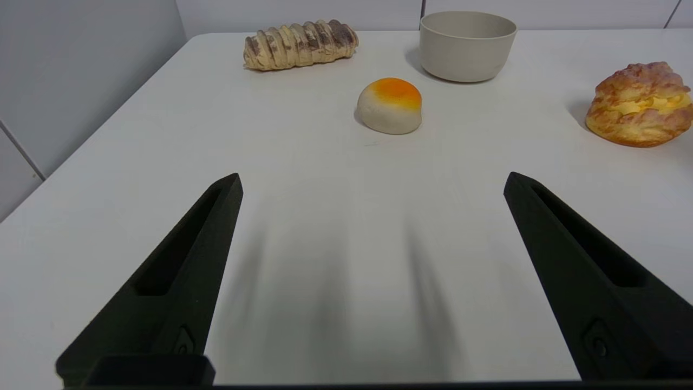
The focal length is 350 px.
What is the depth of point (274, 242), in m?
0.24
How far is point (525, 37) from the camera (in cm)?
55.6
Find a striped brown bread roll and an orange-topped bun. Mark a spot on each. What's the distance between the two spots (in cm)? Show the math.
Striped brown bread roll: at (282, 47), depth ≈ 44.1 cm
Orange-topped bun: at (388, 106), depth ≈ 32.1 cm
Difference across the image ≈ 16.1 cm
Depth difference = 44.1 - 32.1 = 12.0 cm
Total distance = √(difference across the image² + depth difference²) = √(16.1² + 12.0²) = 20.1 cm
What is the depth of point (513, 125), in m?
0.35
